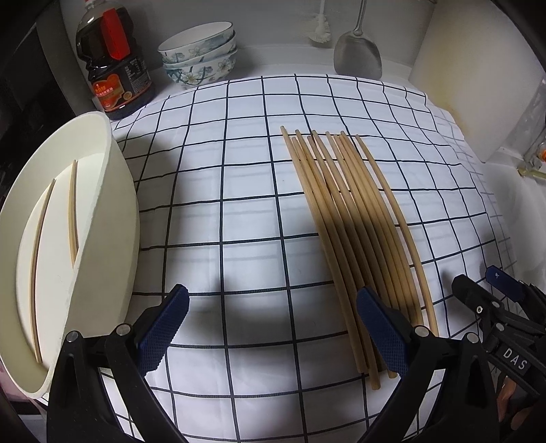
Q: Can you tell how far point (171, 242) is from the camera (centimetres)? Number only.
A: 15.6
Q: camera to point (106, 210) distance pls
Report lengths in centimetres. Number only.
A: 9.1
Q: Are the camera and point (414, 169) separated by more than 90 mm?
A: yes
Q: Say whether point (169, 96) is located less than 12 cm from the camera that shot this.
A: no
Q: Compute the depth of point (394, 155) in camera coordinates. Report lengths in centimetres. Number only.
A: 20.2
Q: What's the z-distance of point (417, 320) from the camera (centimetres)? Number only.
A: 12.6
